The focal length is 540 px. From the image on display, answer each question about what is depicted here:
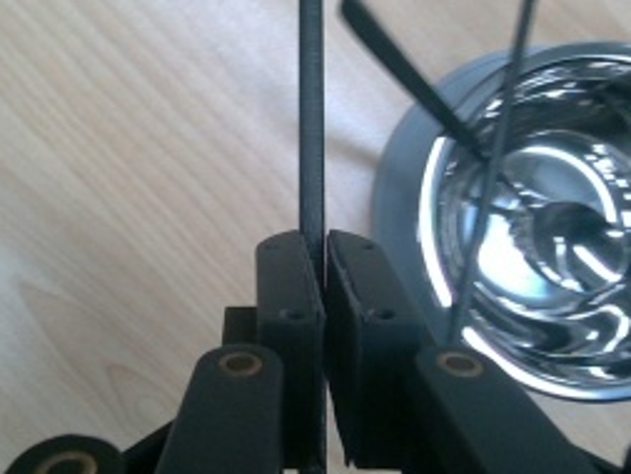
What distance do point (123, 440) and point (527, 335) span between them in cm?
18.8

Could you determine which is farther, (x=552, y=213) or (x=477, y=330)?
(x=552, y=213)

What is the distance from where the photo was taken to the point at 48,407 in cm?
24.1

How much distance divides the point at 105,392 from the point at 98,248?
0.222 feet

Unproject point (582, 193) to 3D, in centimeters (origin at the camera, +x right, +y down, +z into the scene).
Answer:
(12.0, -2.0, 25.8)

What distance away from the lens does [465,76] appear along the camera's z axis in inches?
10.19

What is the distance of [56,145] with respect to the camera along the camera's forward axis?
0.244 meters

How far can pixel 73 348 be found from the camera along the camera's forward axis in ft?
0.795

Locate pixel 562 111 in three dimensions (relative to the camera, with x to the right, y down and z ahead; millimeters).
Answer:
(104, -54, 241)

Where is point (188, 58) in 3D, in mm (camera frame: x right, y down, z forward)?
(-60, -84, 251)

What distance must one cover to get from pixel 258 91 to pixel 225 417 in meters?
0.213

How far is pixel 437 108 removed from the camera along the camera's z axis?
0.197 m

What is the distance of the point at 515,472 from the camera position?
54 millimetres

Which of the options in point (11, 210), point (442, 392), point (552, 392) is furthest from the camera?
point (11, 210)

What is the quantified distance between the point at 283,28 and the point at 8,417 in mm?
223

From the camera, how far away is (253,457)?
5.5 cm

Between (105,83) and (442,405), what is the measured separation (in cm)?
23.3

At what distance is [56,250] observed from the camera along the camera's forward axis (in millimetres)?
243

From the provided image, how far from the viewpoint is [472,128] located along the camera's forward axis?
0.214m

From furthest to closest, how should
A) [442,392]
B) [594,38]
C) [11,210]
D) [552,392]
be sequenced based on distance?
1. [594,38]
2. [11,210]
3. [552,392]
4. [442,392]

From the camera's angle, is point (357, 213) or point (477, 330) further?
point (357, 213)

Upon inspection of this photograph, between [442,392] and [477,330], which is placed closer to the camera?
[442,392]

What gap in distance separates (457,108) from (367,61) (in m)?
0.066
